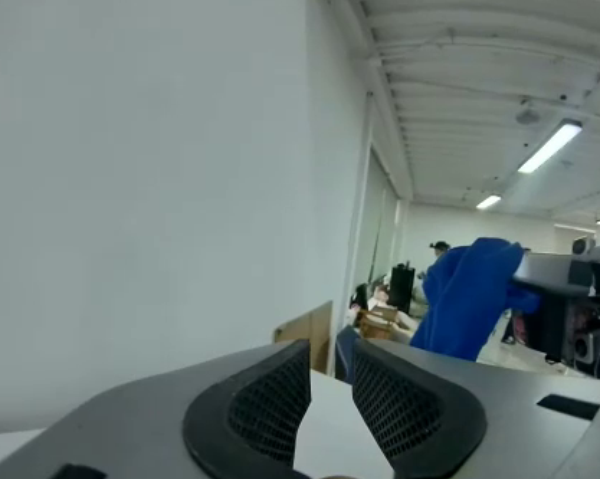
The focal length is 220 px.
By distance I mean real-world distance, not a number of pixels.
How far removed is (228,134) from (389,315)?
7.105ft

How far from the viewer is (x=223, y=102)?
54.5cm

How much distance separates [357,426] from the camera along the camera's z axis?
1.232 feet

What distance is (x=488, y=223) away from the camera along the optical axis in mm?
3750

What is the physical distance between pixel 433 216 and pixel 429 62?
146.85 inches

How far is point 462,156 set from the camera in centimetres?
248.1

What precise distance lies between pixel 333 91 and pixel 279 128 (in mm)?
571

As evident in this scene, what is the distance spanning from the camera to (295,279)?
3.429ft

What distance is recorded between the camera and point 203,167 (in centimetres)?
54.5

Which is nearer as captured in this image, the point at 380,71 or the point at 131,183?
the point at 131,183

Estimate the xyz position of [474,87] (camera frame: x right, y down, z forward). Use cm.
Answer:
(143.5, -130.2, 124.7)

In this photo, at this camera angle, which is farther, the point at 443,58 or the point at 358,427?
the point at 443,58

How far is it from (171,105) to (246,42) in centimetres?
34.8

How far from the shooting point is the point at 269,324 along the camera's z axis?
904 mm

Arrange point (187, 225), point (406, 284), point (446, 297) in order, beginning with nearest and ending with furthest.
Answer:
1. point (446, 297)
2. point (187, 225)
3. point (406, 284)

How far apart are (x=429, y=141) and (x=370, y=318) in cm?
235.1

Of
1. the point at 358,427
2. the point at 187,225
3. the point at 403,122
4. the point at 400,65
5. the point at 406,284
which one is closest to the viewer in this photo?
the point at 358,427

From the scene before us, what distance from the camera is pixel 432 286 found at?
18.1 cm

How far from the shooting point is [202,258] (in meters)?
0.590

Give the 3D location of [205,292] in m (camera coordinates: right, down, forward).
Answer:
(-0.279, 0.155, 0.613)

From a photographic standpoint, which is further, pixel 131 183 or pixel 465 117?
pixel 465 117

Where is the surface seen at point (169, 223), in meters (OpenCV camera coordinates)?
(-0.317, -0.036, 0.494)

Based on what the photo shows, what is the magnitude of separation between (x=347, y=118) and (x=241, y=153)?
3.211 ft
